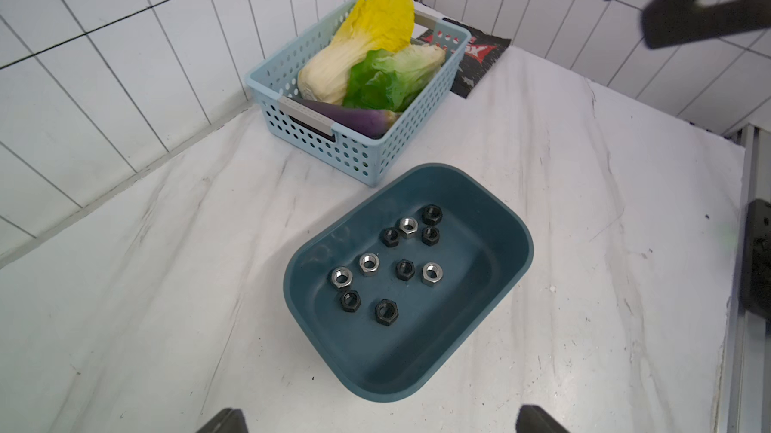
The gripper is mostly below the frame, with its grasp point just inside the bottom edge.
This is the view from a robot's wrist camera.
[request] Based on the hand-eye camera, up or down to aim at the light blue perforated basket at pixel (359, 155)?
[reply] Up
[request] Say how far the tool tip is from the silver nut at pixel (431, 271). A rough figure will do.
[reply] 26 centimeters
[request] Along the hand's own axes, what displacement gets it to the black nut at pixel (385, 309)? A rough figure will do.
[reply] Right 2 centimeters, down 11 centimeters, forward 19 centimeters
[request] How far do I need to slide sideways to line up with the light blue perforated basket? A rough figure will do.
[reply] Left 1 centimeter
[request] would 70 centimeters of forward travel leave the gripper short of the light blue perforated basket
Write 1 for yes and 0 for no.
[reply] 0
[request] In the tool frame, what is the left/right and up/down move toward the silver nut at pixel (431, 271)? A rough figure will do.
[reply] Right 8 centimeters, down 9 centimeters
